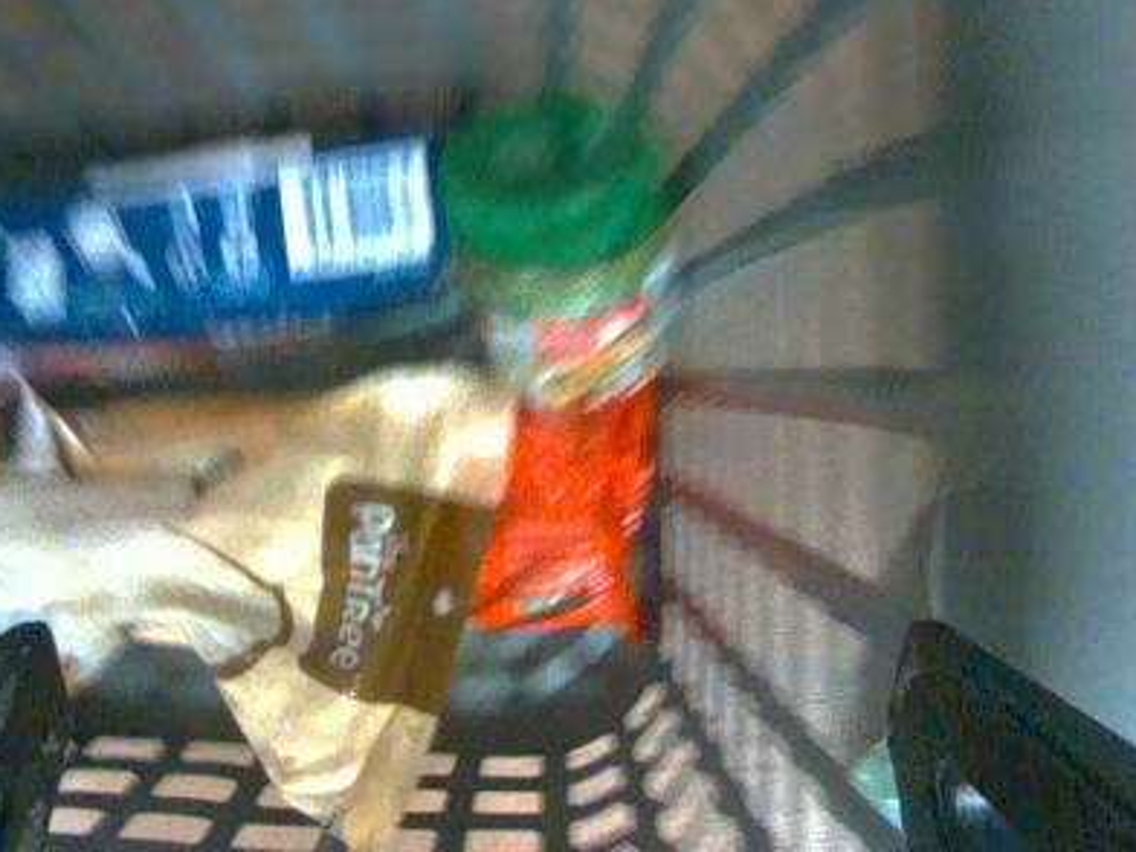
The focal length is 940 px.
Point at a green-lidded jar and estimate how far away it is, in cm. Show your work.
Position in the image: (549, 175)
Opposite edges: (464, 279), (665, 224)
Size in pixels = sqrt((665 - 464)**2 + (279 - 224)**2) = 208 px
True size ~ 6.3 cm
Distance = focal length * true size / size in pixels = 940 * 6.3 / 208 = 28.5 cm
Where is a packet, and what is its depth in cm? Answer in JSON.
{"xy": [285, 563], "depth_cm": 30.0}
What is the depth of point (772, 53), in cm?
38.6
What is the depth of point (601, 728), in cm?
35.2
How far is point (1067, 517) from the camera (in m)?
0.365
